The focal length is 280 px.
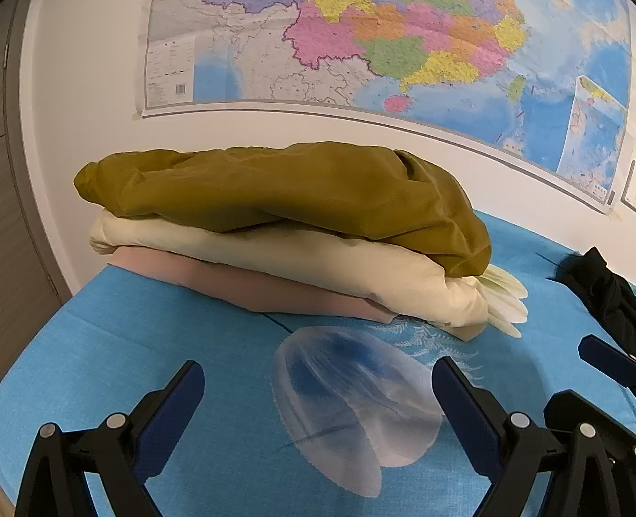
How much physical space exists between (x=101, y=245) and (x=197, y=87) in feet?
1.081

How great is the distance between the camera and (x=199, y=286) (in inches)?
9.39

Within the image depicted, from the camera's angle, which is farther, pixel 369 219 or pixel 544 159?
pixel 544 159

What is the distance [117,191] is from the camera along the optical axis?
0.761ft

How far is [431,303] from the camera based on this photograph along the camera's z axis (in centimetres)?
20.4

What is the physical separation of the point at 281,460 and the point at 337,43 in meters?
0.480

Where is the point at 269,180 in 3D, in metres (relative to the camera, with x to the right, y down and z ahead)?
(-0.039, -0.063, 0.218)

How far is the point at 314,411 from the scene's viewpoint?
164 mm

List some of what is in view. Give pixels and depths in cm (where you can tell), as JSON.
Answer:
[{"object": "black garment", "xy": [612, 297]}, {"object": "olive garment", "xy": [296, 191], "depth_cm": 19.7}, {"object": "blue bed sheet", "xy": [178, 357], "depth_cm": 18.5}, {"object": "wall map", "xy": [362, 39], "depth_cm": 30.9}]

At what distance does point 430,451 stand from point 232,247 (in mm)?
210

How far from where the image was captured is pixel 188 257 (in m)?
0.244

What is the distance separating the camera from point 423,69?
308 mm

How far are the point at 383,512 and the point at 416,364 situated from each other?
119 mm

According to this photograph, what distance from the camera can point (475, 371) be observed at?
19.4cm

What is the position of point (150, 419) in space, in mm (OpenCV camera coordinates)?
(-50, 47, 61)

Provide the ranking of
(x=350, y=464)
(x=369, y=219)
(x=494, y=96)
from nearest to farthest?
(x=350, y=464)
(x=369, y=219)
(x=494, y=96)

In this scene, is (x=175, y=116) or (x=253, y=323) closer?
(x=253, y=323)

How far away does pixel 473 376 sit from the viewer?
190mm
